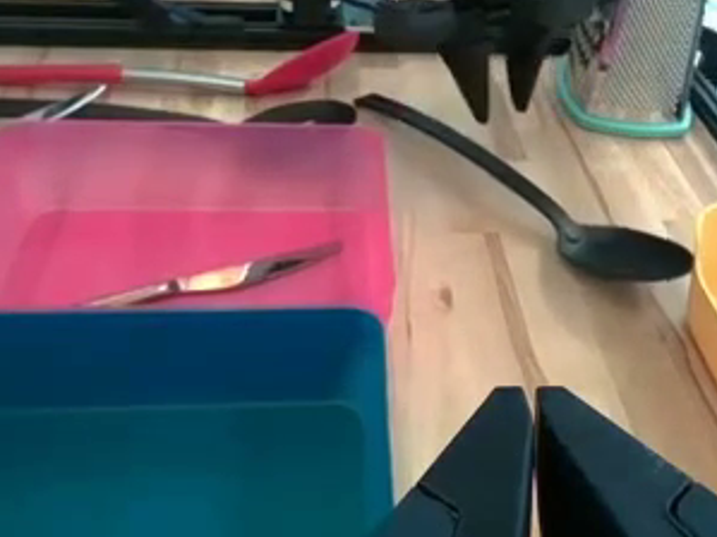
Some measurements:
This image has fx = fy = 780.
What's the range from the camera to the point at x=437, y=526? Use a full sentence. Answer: The distance from the camera to the point at x=437, y=526 is 2.6 inches.
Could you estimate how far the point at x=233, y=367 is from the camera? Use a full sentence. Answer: The distance from the camera to the point at x=233, y=367 is 16.9 inches.
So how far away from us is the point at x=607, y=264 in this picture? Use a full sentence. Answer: Measured from the camera, the point at x=607, y=264 is 20.4 inches away.
